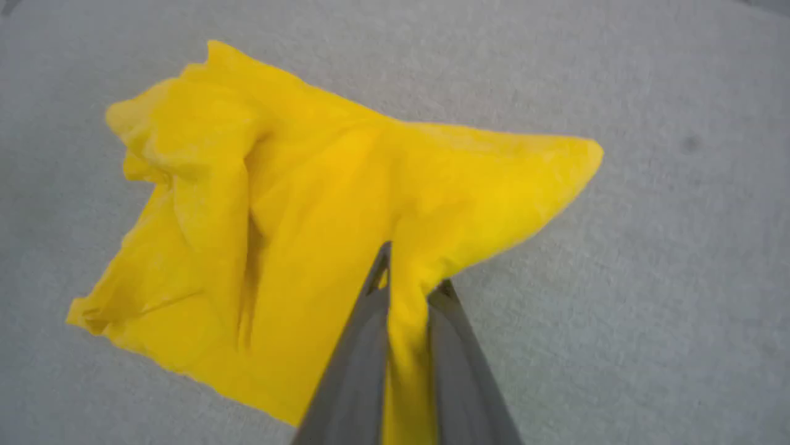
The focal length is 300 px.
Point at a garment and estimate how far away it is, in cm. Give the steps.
Location: (295, 204)
Edges: (279, 418), (362, 105)
Size in pixels = sqrt((362 - 279)^2 + (418 - 105)^2) = 324 px
Real size ≈ 15.8 cm
Depth = focal length * real size / size in pixels = 300 * 15.8 / 324 = 14.6 cm
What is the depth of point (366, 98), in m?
0.17
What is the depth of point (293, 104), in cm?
16.3
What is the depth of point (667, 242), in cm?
12.8
